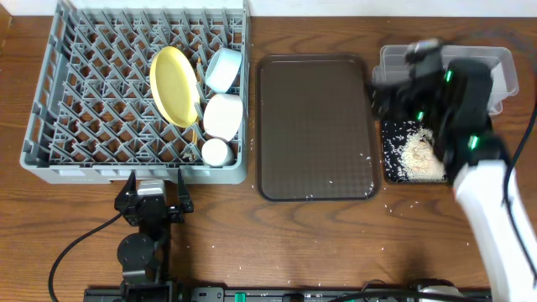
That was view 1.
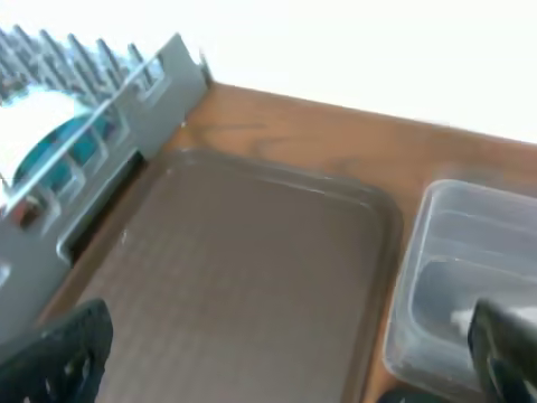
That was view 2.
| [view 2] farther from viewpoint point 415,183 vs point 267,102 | Point 267,102. |
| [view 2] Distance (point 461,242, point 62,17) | 65.6 cm. |
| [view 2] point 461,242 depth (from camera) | 35.3 cm. |
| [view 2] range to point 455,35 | 35.3 cm. |
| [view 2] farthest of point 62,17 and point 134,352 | Point 62,17. |
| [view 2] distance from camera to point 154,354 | 33.6 cm. |
